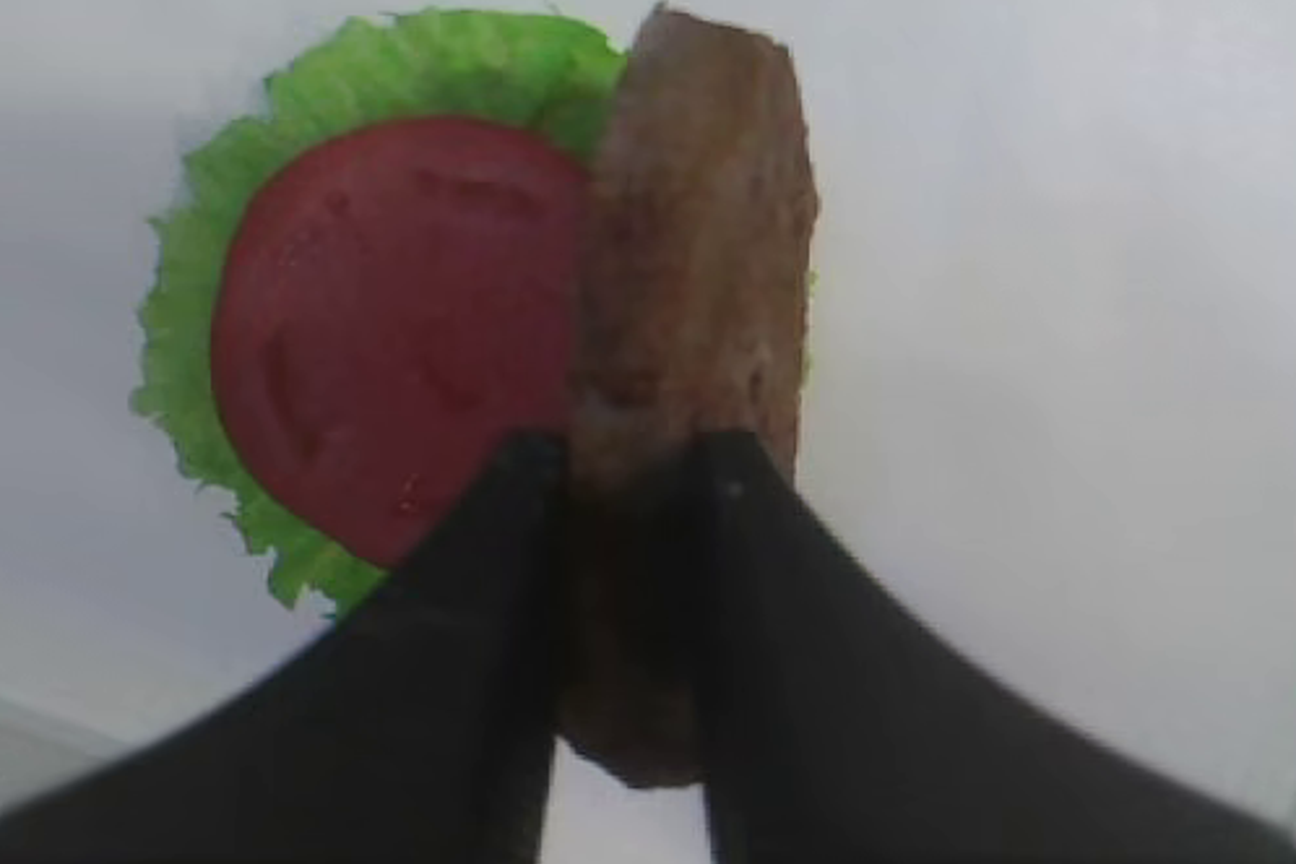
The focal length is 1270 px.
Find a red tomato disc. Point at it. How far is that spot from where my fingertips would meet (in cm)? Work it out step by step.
Where the fingertips would meet: at (629, 528), depth ≈ 12.2 cm
Red tomato disc: at (399, 279), depth ≈ 22.7 cm
Forward = object depth − fingertip depth = 22.7 − 12.2 = 10.5 cm
Right of the fingertips ≈ -4.2 cm
Down from the fingertips ≈ -2.3 cm
Total distance = √(forward² + right² + down²) = √(10.5² + (-4.2)² + (-2.3)²) = 11.5 cm
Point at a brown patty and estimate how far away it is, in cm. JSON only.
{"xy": [706, 201], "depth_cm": 11.9}
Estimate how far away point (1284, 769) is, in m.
0.241
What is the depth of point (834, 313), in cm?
23.8
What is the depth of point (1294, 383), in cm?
23.0
